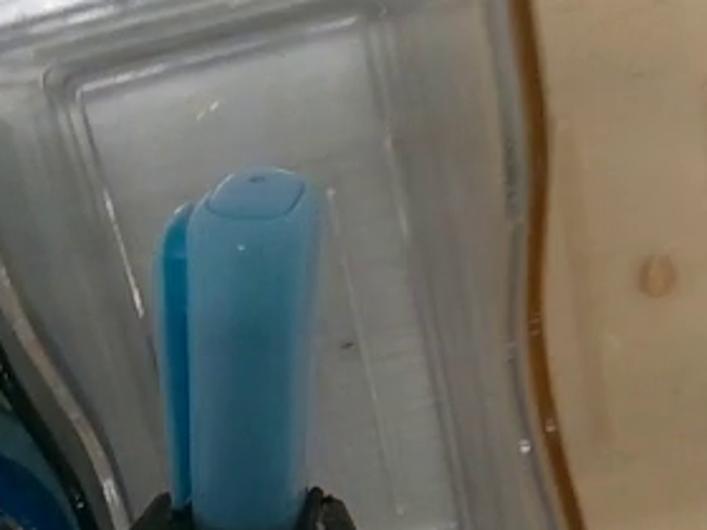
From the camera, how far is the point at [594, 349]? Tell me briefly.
Depth: 22.5 cm.

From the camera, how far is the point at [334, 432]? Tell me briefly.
Depth: 22.2 cm.

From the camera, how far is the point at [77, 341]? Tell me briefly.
Depth: 20.9 cm.

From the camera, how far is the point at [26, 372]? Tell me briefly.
Depth: 20.8 cm.

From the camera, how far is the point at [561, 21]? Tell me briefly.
Depth: 20.8 cm.

